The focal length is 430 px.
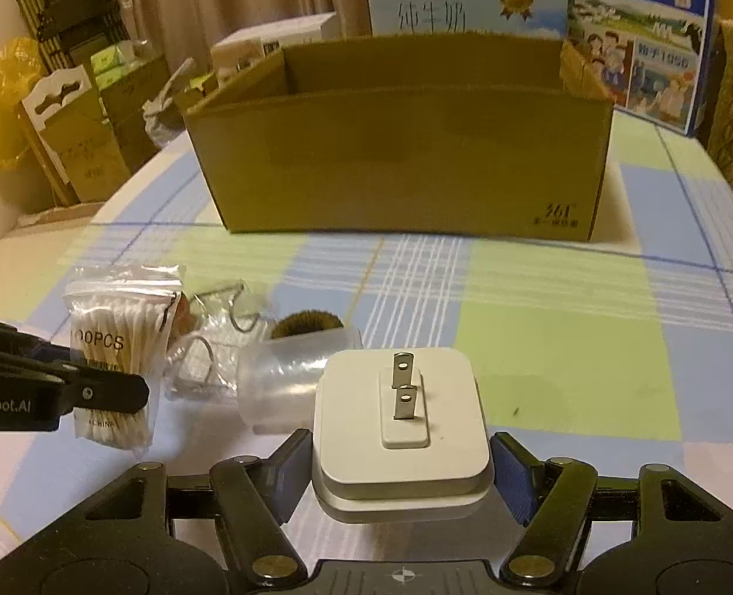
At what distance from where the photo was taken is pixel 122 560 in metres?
0.051

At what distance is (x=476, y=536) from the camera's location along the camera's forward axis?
7.22 inches

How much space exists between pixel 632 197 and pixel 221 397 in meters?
0.405

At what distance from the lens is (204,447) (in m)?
0.242

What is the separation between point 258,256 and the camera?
375 millimetres

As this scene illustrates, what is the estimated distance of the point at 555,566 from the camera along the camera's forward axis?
52 mm

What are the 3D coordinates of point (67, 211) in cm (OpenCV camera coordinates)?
(-99.6, -30.5, 119.2)

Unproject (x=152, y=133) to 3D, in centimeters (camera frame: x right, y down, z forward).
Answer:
(-61.2, -47.6, 108.6)

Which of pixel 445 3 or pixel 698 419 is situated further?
pixel 445 3

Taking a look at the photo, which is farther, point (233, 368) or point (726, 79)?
point (726, 79)

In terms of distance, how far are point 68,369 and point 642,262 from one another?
38.0 cm

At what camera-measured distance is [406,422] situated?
12.2cm

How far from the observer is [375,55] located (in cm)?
44.6

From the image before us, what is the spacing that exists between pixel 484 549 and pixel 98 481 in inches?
9.41

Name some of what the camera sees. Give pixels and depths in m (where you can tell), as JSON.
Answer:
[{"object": "white plug adapter", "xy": [401, 428], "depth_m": 0.120}, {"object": "brown hair tie", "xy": [304, 323]}, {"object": "metal-clasped clear pouch", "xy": [211, 341]}]

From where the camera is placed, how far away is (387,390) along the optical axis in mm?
131

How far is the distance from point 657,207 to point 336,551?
40.6 cm

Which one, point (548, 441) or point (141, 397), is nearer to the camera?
point (141, 397)
